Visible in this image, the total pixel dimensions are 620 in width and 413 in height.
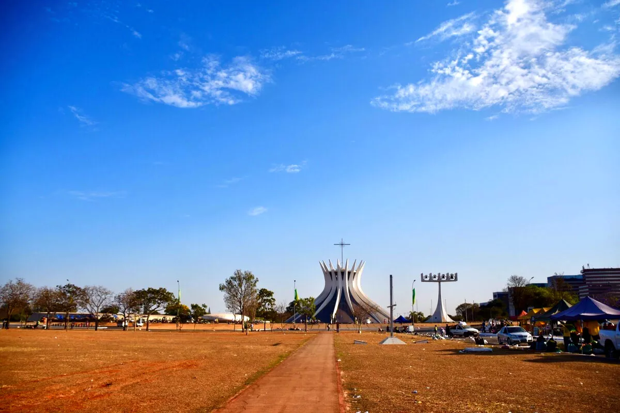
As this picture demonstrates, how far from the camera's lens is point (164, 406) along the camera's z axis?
31.0ft

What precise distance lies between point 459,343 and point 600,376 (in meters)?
20.1

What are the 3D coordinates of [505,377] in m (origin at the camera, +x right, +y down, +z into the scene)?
(5.85, 5.14, 13.61)

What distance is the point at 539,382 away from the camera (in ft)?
41.3

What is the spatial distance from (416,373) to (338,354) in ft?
28.6

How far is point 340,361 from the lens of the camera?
1980 centimetres

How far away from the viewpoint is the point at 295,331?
219ft

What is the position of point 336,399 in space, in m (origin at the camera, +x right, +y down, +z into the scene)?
(0.61, 4.45, 10.42)

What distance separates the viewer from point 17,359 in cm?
1823

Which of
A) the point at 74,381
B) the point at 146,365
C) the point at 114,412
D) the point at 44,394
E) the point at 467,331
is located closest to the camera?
the point at 114,412

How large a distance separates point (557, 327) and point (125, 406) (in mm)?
45283

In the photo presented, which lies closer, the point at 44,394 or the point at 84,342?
the point at 44,394

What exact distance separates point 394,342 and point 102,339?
21987 millimetres

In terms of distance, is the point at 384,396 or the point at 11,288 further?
the point at 11,288

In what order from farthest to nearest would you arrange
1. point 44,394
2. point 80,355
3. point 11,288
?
point 11,288, point 80,355, point 44,394

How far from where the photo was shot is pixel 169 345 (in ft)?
98.0

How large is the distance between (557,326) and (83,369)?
45.4m

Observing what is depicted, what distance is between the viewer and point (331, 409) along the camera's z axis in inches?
368

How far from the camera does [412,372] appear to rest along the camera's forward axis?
15172mm

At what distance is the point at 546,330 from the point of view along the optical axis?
42.5 metres

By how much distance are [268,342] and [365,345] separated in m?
8.09

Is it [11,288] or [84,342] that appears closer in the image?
[84,342]

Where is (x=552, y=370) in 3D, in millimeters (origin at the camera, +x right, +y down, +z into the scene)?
(8051, 5461, 15047)
